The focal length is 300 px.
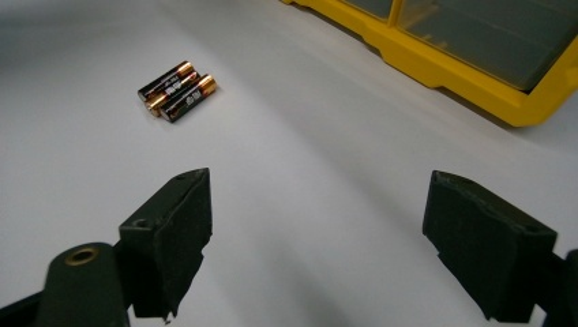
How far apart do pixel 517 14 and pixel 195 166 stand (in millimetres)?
231

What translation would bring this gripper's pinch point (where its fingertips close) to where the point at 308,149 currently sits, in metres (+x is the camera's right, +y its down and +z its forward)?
(0.005, -0.017, 0.097)

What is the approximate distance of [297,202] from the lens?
18.5 cm

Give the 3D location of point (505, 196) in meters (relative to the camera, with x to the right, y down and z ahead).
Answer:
(0.133, 0.021, 0.181)

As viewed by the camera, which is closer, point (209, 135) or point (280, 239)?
point (280, 239)

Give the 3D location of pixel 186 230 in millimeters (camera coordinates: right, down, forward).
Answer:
(-27, 18, 78)

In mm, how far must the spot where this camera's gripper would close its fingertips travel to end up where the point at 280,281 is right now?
73

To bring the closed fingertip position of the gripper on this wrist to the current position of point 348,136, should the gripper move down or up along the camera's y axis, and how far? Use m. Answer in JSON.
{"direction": "up", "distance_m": 0.026}

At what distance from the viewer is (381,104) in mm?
233

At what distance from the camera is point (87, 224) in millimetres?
182

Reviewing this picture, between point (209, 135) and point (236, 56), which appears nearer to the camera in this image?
point (209, 135)

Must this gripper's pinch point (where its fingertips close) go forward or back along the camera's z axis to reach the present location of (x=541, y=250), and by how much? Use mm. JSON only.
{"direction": "back", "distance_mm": 48}

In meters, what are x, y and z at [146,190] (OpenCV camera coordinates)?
(-0.094, 0.018, 0.196)

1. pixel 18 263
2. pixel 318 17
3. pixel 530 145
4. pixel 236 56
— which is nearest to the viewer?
pixel 18 263

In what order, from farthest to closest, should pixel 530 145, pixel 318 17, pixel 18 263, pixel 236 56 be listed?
pixel 318 17
pixel 236 56
pixel 530 145
pixel 18 263

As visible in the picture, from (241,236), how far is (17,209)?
15.1 centimetres

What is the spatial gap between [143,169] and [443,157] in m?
0.21

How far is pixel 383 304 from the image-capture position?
149 millimetres

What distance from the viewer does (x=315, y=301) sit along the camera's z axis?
15.1cm

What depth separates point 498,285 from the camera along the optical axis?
7.0 centimetres

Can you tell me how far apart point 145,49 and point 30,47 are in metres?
0.12

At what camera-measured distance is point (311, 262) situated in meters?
0.16

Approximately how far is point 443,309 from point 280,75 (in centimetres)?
20.5

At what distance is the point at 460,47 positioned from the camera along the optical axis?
0.729ft

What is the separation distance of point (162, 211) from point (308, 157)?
0.14m

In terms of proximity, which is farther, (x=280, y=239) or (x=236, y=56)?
(x=236, y=56)

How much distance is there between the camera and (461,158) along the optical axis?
19.9 cm
